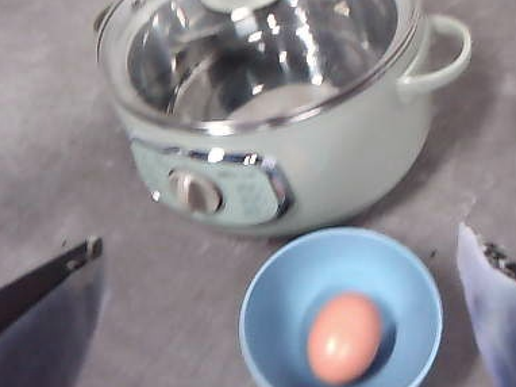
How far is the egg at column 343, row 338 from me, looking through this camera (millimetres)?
367 millimetres
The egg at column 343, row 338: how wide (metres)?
0.044 metres
